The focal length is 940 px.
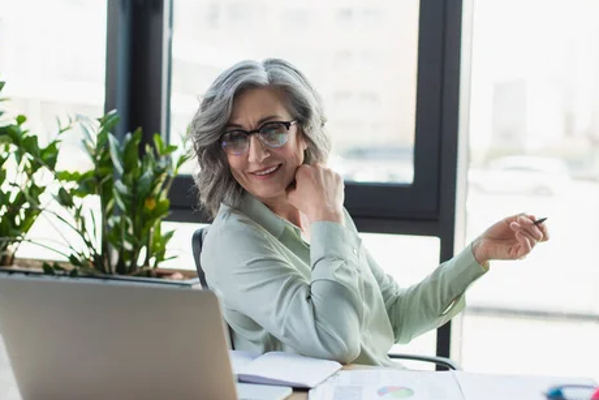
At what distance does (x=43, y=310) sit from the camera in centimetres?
142

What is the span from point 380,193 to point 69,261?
107cm

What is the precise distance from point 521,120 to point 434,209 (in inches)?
16.8

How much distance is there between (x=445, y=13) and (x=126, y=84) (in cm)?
118

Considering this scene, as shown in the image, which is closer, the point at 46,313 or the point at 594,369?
the point at 46,313

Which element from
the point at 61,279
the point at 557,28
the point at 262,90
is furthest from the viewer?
the point at 557,28

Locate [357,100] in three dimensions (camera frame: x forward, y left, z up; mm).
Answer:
(3255, -202, 345)

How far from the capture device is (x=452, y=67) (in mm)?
3089

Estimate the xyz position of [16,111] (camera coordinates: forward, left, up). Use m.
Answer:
(3.62, 1.09, 0.34)

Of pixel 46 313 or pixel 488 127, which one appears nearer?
pixel 46 313

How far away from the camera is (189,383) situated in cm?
137

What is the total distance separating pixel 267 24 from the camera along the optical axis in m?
3.34

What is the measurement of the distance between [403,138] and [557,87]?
54cm

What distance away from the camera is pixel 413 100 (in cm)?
316

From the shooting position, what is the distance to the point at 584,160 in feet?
10.2

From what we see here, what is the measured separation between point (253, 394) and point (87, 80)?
2.20 m

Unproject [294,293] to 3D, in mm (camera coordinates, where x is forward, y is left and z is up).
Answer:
(1983, 10, -198)

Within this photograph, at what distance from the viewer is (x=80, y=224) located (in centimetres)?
321

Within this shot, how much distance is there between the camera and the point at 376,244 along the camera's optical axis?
3.22 metres

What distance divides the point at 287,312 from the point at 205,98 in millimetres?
615

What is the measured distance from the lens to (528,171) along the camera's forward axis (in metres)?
3.17

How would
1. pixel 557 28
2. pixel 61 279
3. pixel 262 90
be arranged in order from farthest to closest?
pixel 557 28 → pixel 262 90 → pixel 61 279

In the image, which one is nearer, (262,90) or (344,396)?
(344,396)
